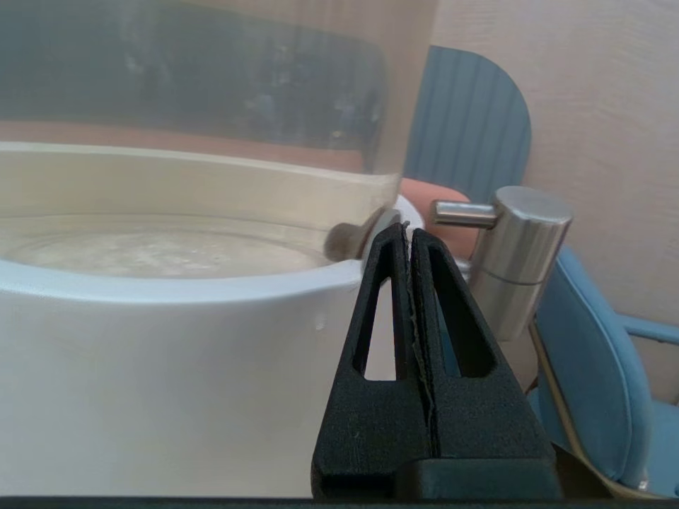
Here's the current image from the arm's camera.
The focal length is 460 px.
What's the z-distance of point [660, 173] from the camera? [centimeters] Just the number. 92.9
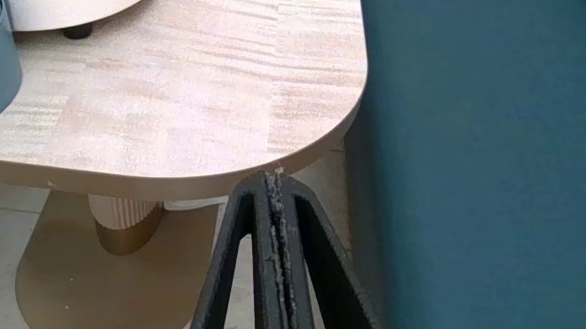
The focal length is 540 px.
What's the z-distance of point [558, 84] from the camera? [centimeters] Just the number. 89.2
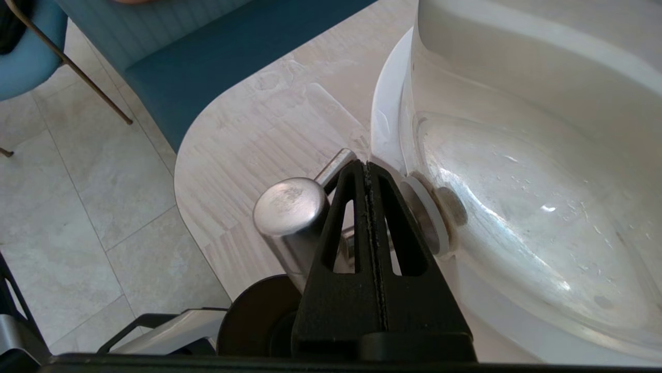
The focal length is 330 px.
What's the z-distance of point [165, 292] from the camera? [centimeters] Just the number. 95.1
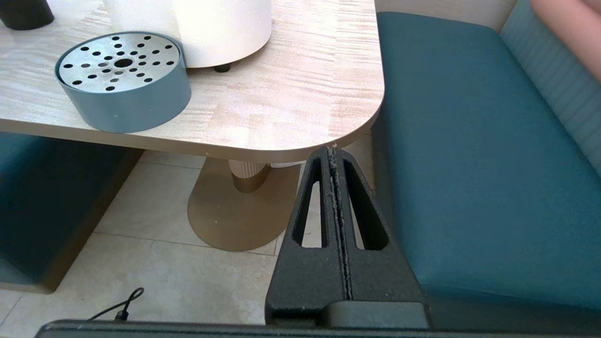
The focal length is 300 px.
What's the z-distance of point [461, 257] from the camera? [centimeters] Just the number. 50.6
